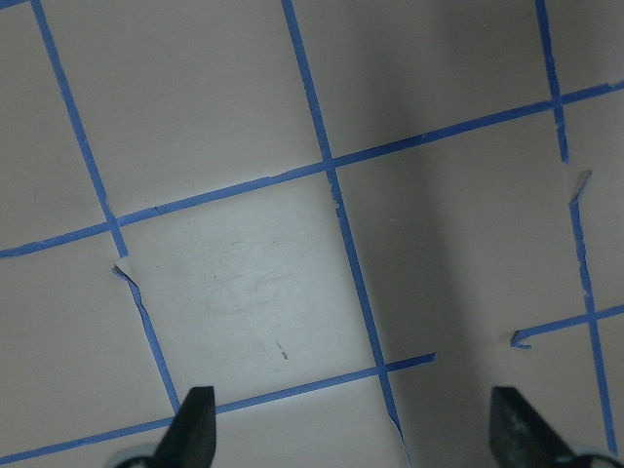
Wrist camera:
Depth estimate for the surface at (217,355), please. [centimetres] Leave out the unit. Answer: 51.7
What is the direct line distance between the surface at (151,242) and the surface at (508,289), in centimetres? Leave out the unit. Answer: 39.5
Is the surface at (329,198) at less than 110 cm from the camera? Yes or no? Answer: Yes.
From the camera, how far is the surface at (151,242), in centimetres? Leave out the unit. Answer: 49.3
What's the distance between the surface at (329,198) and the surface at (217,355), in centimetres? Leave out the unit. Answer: 22.0
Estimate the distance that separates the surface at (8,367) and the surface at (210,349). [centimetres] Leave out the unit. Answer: 23.7
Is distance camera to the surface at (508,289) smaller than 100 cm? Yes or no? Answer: Yes.
